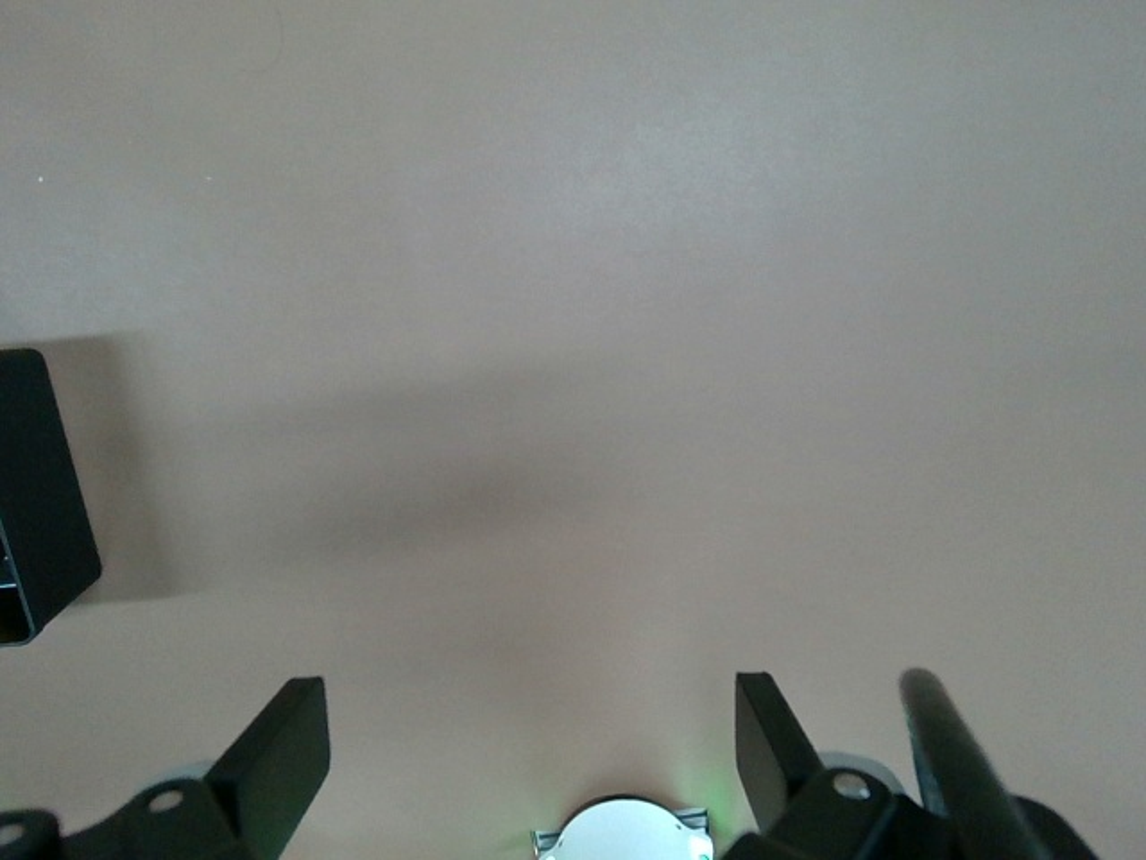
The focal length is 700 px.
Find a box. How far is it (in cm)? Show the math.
Position in the image: (36, 502)
Edge pixels: (51, 382), (51, 620)
Span in the image = 620 - 382 = 238 px
Actual span ≈ 20.7 cm
Distance from the camera = focal length * actual span / span in the image = 700 * 20.7 / 238 = 60.9 cm
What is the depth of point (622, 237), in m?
0.589
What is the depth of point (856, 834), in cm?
9.7
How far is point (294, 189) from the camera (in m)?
0.577
